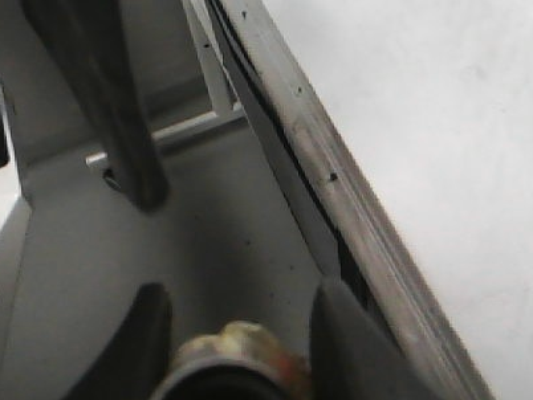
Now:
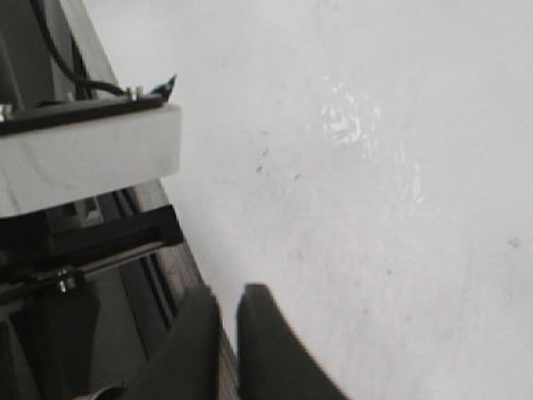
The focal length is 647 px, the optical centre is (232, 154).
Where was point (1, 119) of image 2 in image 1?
moved
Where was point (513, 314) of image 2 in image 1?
out of view
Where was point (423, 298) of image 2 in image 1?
out of view
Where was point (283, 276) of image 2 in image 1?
[456, 106]
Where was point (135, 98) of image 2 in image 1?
moved
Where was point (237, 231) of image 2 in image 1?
[381, 57]
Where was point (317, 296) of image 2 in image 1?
[512, 126]
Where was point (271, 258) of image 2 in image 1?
[433, 86]
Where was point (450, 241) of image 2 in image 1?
out of view
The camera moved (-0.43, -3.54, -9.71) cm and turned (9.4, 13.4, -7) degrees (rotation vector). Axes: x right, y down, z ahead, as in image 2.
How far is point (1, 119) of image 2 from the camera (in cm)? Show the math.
Match in image 1: it moved, so can't triangulate
Depth by eye ≈ 17.5 cm
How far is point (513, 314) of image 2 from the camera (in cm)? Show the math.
Match in image 1: out of view, so can't triangulate
Depth by eye ≈ 27.0 cm
